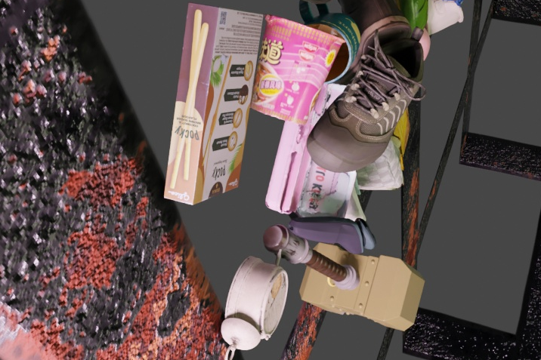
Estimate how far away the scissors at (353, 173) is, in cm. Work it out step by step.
Edges: (337, 85), (356, 197)
Actual size across the view ≈ 17.7 cm
Size in pixels = √((356 − 337)² + (197 − 85)²) = 114 px
Focal length ≈ 690 px
Distance from the camera = focal length × actual size / size in pixels = 690 × 17.7 / 114 = 107.1 cm
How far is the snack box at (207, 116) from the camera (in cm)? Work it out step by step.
Edges: (226, 8), (200, 203)
Actual size across the view ≈ 19.6 cm
Size in pixels = √((226 − 200)² + (203 − 8)²) = 197 px
Distance from the camera = focal length × actual size / size in pixels = 690 × 19.6 / 197 = 68.6 cm
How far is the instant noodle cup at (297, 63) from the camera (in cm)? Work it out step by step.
Edges: (305, 25), (275, 118)
Actual size across the view ≈ 11.3 cm
Size in pixels = √((305 − 275)² + (118 − 25)²) = 98 px
Distance from the camera = focal length × actual size / size in pixels = 690 × 11.3 / 98 = 79.6 cm
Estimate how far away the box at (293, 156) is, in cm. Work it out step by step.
Edges: (335, 83), (304, 216)
Actual size across the view ≈ 19.3 cm
Size in pixels = √((335 − 304)² + (216 − 83)²) = 137 px
Distance from the camera = focal length × actual size / size in pixels = 690 × 19.3 / 137 = 97.2 cm
